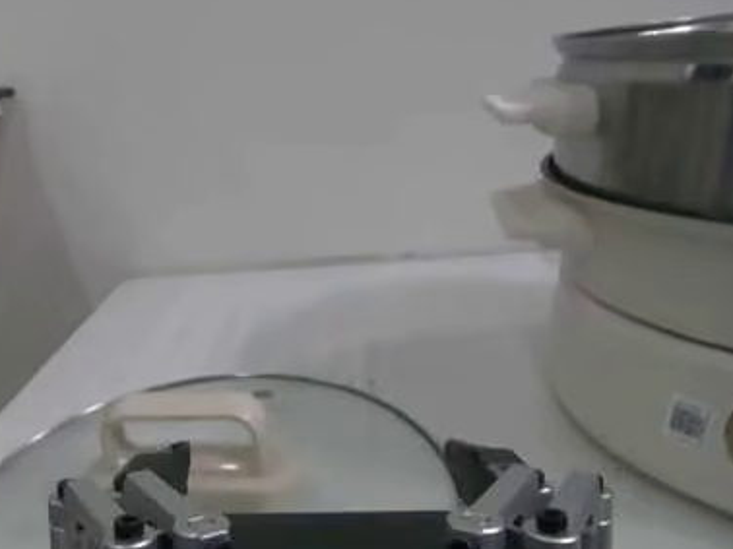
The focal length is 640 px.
Guess the length of the white handle at (555, 103). -> ~5.2 centimetres
ok so the white handle at (555, 103) and the lid at (348, 454), which one is further away from the camera in this shot -> the lid
